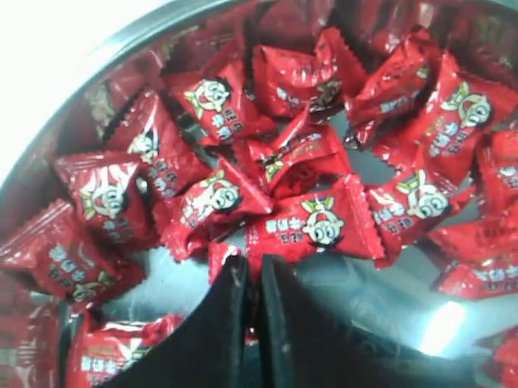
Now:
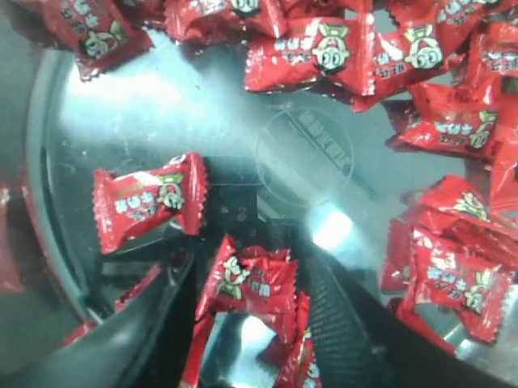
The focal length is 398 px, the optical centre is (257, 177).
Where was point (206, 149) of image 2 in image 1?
hidden
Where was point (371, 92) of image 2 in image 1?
[383, 254]
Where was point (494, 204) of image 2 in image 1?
out of view
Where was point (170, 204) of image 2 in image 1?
out of view
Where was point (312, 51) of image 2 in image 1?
[303, 229]
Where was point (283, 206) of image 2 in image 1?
out of view
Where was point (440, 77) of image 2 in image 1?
[457, 215]
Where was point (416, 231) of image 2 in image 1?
out of view
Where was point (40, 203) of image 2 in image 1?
out of view
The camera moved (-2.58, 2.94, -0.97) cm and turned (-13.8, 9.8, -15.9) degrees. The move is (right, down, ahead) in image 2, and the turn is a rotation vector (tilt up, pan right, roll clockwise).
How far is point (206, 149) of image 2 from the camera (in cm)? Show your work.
In image 1: hidden, so can't triangulate
Estimated depth ≈ 15.0 cm
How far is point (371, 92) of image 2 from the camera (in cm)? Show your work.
In image 1: (383, 254)
Lens distortion: small
Without the rotation = (383, 254) rotated by (13.8, -9.8, 15.9) degrees = (298, 178)
Parallax in y = 178 - 92 = 86 px
Pixels from centre = 178 - 177 = 1 px
Depth = (focal length × move down - pixels from centre × move ahead) / parallax = (398 × 2.94 - 1 × (-0.97)) / 86 = (1170.12 - (-0.97)) / 86 = 1171.09 / 86 = 13.6 cm
